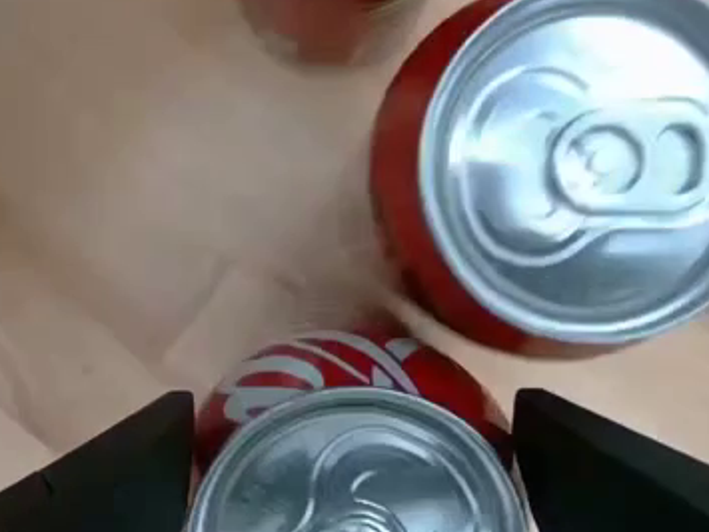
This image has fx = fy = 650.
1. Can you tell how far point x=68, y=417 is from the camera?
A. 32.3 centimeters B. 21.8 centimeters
B. 21.8 centimeters
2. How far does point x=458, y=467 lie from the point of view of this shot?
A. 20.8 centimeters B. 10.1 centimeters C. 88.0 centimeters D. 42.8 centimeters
B. 10.1 centimeters
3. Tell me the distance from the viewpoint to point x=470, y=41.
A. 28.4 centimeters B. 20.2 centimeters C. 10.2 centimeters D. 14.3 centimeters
C. 10.2 centimeters
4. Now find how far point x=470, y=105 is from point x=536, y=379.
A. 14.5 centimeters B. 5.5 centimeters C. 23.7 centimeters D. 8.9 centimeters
A. 14.5 centimeters
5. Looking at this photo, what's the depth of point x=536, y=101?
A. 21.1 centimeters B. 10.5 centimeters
B. 10.5 centimeters
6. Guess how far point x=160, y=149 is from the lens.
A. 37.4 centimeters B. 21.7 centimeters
B. 21.7 centimeters
